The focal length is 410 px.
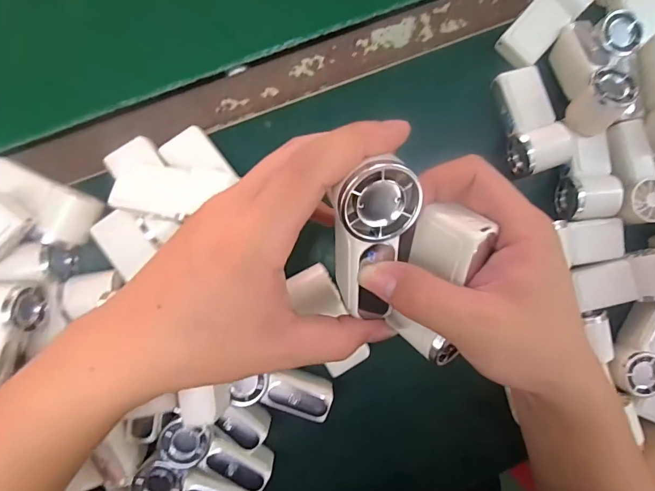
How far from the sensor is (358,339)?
0.727ft

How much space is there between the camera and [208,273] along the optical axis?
7.47 inches

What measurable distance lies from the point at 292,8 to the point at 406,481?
24.06 inches

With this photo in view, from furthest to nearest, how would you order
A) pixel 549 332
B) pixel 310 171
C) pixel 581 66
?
1. pixel 581 66
2. pixel 549 332
3. pixel 310 171

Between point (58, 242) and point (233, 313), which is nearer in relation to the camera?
point (233, 313)

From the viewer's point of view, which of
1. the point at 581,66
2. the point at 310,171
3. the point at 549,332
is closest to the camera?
the point at 310,171

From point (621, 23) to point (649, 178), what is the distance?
0.136 metres

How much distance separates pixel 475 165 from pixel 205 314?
14.9 cm

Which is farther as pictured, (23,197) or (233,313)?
(23,197)

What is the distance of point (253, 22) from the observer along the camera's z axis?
1.946 ft

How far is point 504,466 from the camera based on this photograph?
13.84 inches

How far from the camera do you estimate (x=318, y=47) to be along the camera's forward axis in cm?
38.5

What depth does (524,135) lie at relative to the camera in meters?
0.343

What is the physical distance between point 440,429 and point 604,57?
0.375 meters

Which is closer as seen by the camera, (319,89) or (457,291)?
(457,291)

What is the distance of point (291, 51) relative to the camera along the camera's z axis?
0.388 metres

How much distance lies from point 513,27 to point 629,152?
150 mm

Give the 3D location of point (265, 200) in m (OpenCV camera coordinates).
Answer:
(-0.026, -0.020, 0.184)

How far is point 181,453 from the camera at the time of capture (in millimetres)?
343

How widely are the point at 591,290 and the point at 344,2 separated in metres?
0.502

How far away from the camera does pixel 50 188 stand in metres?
0.360

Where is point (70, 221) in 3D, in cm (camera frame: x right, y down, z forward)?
(-20.6, -2.0, 35.9)

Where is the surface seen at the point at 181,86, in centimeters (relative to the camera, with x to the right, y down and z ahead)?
(-13.3, -14.7, 39.7)
